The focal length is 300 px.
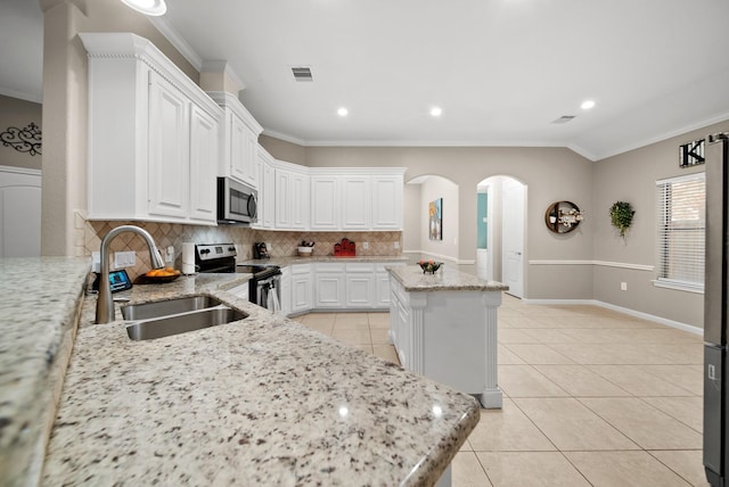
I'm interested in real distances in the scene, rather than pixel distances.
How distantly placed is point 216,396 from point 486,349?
2.09m

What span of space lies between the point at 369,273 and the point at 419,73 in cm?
280

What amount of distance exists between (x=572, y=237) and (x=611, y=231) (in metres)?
0.55

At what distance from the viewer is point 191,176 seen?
2.38m

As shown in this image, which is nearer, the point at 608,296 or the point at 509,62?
the point at 509,62

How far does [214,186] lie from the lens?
272cm

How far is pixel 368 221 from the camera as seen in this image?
506cm

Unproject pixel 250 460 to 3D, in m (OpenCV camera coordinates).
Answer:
(-0.16, 0.30, 0.42)

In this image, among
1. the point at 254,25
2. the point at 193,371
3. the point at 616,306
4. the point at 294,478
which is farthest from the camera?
the point at 616,306

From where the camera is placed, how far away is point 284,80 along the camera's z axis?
3.43m

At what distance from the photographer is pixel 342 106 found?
405 centimetres

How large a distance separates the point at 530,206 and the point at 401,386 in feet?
18.7

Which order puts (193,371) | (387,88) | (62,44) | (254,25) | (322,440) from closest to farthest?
1. (322,440)
2. (193,371)
3. (62,44)
4. (254,25)
5. (387,88)

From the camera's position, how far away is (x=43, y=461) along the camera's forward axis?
0.41 metres

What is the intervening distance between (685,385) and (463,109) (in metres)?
3.67

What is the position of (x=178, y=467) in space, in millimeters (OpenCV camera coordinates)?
(-248, 298, 404)

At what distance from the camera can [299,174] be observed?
4.91 meters

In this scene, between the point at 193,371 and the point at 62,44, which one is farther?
the point at 62,44

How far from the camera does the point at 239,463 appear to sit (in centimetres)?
42

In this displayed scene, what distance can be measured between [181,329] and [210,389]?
977mm

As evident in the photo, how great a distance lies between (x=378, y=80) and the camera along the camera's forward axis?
3.41 metres

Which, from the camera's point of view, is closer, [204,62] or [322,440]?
[322,440]

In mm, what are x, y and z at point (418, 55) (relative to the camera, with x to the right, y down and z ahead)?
(526, -1832, 2951)
